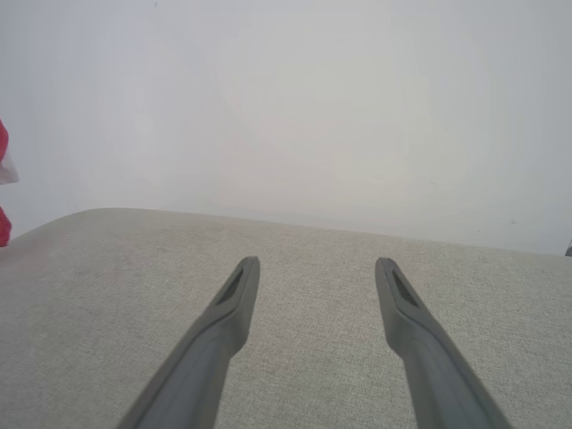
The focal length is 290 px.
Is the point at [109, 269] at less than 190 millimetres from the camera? No.
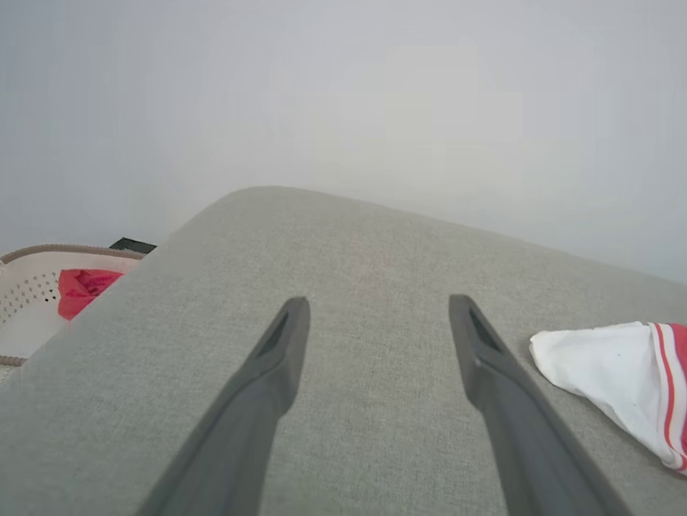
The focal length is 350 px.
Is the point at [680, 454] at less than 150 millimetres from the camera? No.
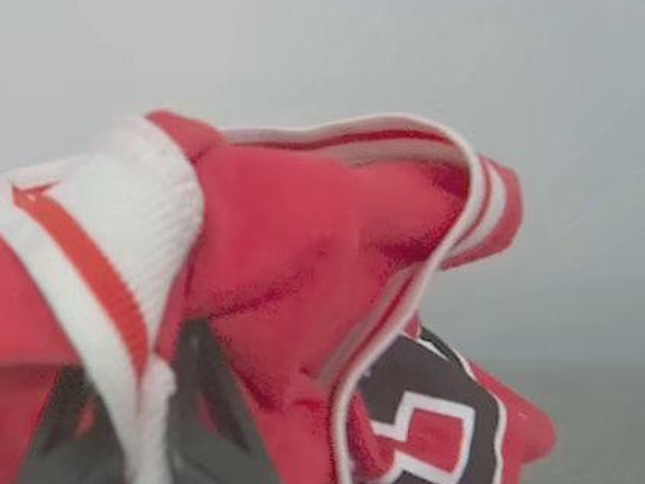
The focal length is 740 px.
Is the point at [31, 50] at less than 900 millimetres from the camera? Yes.
